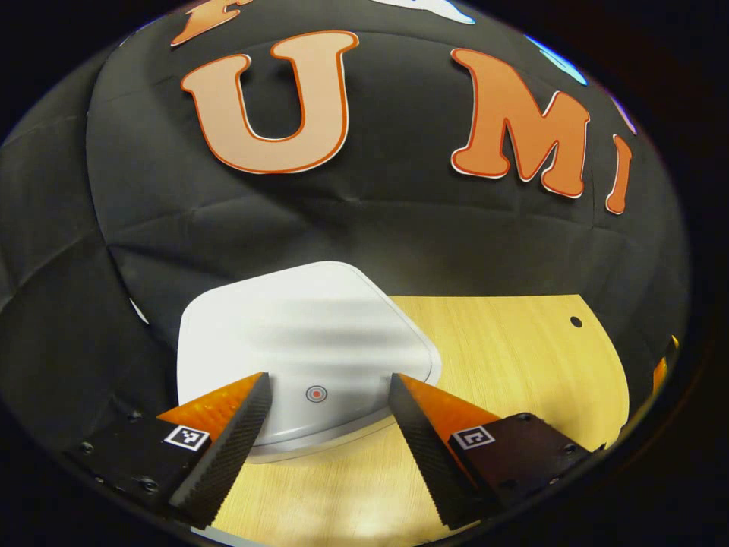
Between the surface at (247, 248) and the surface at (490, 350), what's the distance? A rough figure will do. That's roughly 70 cm.
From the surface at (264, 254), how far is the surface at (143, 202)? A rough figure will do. Around 36 cm.
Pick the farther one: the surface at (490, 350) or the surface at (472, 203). The surface at (490, 350).
